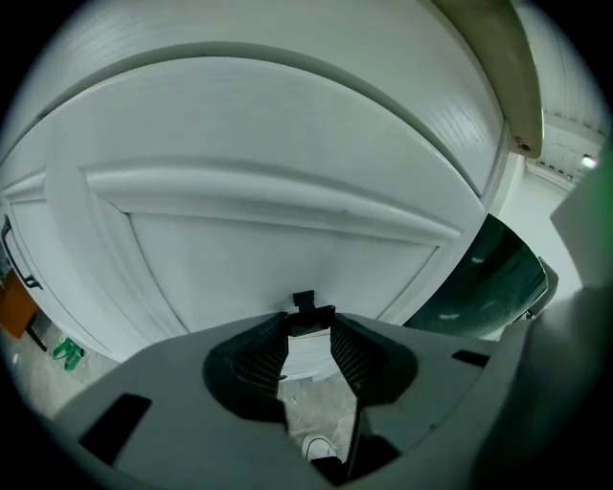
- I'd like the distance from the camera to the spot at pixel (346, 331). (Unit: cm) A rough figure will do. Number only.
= 7
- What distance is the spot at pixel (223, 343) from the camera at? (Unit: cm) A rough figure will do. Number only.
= 5
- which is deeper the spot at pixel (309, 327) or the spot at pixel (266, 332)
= spot at pixel (309, 327)
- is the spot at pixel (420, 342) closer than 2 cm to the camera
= No.
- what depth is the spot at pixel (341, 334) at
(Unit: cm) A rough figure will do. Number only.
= 8
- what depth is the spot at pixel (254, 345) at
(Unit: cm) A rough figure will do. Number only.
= 6
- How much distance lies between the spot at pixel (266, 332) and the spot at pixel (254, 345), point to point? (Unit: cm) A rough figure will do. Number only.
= 1
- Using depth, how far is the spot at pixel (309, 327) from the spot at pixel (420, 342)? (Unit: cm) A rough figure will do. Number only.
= 7
